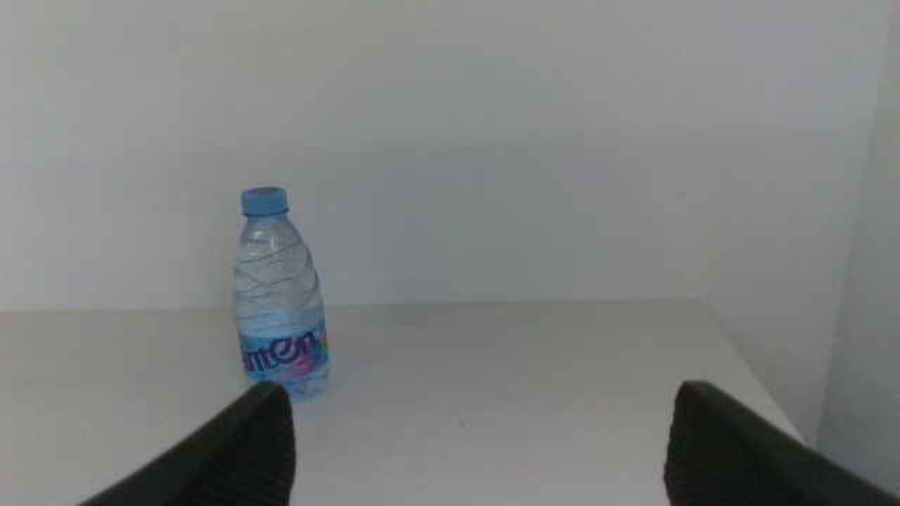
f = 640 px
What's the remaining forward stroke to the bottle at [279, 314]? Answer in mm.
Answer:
around 322 millimetres
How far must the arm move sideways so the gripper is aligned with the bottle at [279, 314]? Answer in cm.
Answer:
left by 13.3 centimetres
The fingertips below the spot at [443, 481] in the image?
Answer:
no
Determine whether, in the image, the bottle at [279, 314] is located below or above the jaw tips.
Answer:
above
